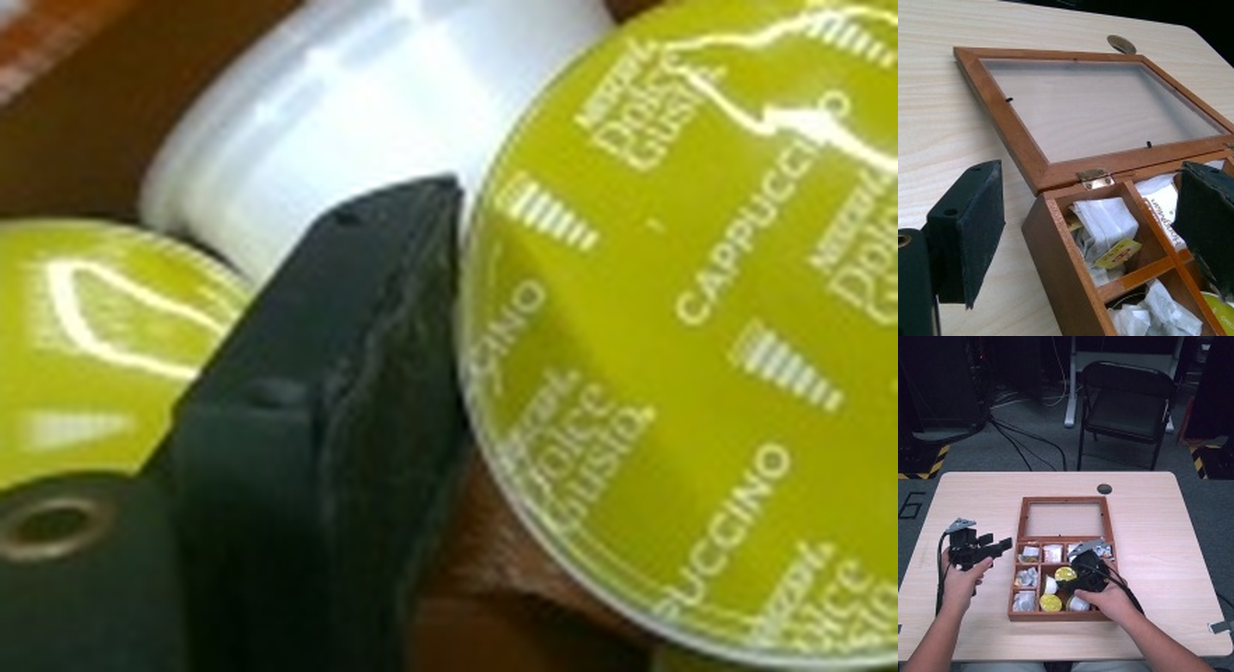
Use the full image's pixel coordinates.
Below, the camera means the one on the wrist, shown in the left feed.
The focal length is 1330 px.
> Determine the distance from the yellow-green foil lid at column 816, row 308 to the spot at pixel column 870, row 663. Round it.
2 cm
> How much distance separates the camera from the yellow-green foil lid at column 816, row 308? Round it.
8 cm
> Let me know the depth of the spot at pixel column 663, row 247. Round it.
8 cm
> Depth ordering question: the spot at pixel column 57, row 290 in front of the spot at pixel column 870, row 663 relative to the camera?
nope
> how far between the spot at pixel column 663, row 247 and the spot at pixel column 509, row 290
Round it.
1 cm
> Is the gap between the camera and the spot at pixel column 650, row 553 smaller than 12 cm?
yep
> Tell me the distance from the viewpoint to the spot at pixel column 509, row 290. Round it.
9 cm
